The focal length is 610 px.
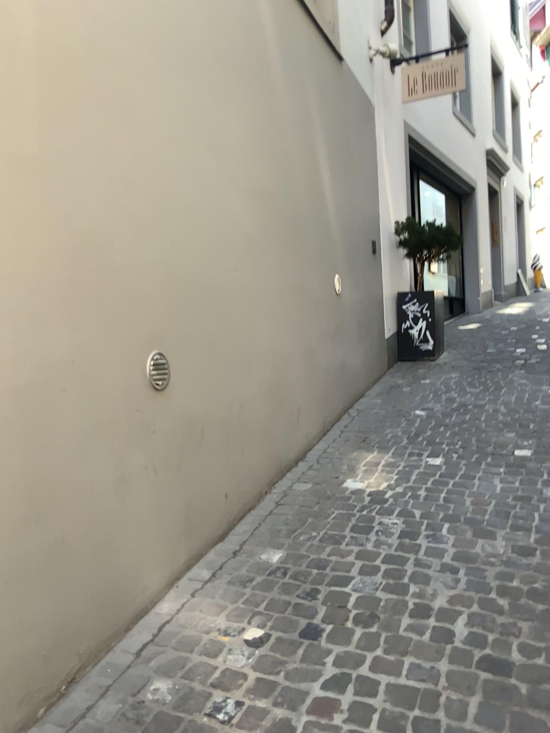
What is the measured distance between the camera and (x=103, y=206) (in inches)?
81.3

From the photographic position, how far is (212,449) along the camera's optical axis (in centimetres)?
273

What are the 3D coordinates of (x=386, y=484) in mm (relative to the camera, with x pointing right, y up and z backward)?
(582, -630, -3205)

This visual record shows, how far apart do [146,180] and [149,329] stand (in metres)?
0.56

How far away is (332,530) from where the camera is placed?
2.75m

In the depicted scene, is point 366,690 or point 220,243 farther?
point 220,243

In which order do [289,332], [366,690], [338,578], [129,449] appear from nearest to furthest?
1. [366,690]
2. [129,449]
3. [338,578]
4. [289,332]

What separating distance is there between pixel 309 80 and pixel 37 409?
11.3 feet

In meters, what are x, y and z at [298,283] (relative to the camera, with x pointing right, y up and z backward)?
(0.14, 0.52, -3.89)

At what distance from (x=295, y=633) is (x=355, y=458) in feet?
5.68

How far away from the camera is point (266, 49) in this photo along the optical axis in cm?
353

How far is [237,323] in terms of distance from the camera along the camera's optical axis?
3.03 meters

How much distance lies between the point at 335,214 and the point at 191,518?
116 inches

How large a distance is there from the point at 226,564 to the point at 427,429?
2007 millimetres

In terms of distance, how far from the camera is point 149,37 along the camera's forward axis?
2.34 metres

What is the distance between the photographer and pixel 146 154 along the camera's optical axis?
7.58ft

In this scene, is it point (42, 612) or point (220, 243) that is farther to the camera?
point (220, 243)

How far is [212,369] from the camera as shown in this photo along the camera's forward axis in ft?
9.07

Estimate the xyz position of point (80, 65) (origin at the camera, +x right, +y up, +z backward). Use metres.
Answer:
(-0.63, 0.97, -1.97)

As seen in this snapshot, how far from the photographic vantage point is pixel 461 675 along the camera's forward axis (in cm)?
175

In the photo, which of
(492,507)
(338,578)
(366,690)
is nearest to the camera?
(366,690)

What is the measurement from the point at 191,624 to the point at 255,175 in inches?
88.9
